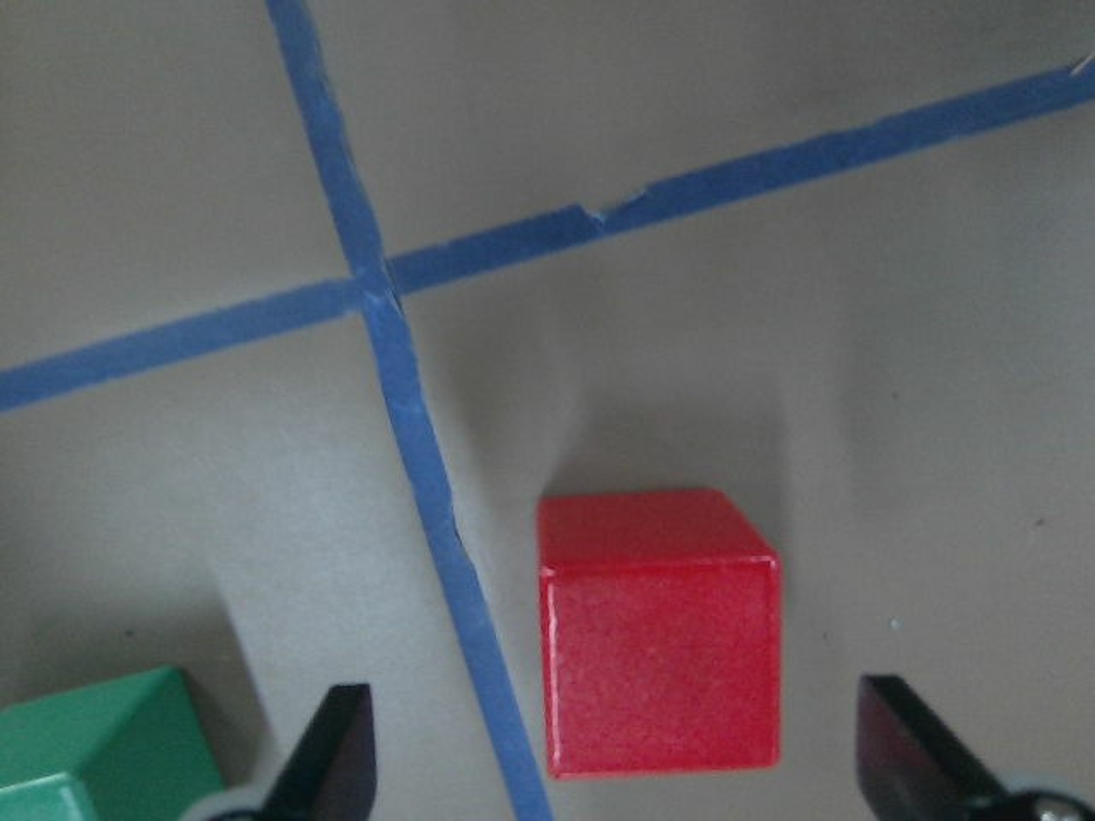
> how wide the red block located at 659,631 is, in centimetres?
4.9 centimetres
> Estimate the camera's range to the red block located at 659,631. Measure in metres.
0.161 metres
